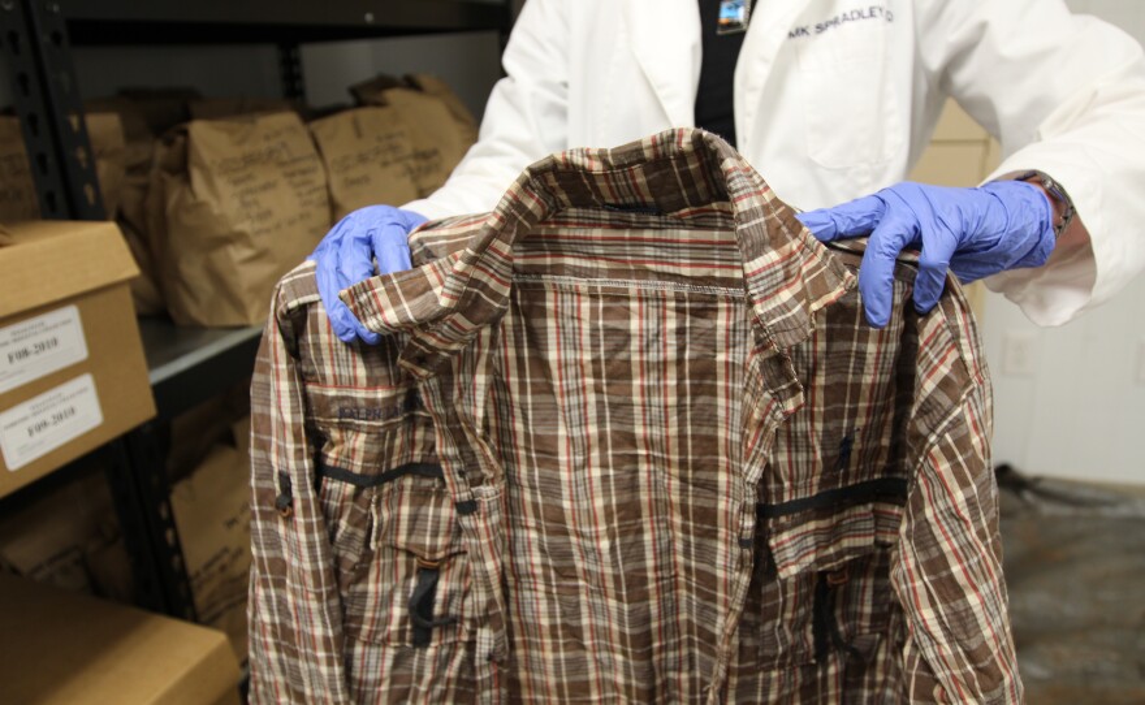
> Estimate the distance between the camera and the shirt collar seen at [612, 184]. [cm] Return JSON.
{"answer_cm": 62.6}
> Could you tell me how long the shirt chest pocket seen at [388, 518] is in the real world? [cm] Return JSON.
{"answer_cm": 20.2}
> Seen from the camera, which is farther off, the shirt chest pocket seen at [388, 518] or the blue nitrile glove seen at [940, 236]? Return JSON.
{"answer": "shirt chest pocket"}
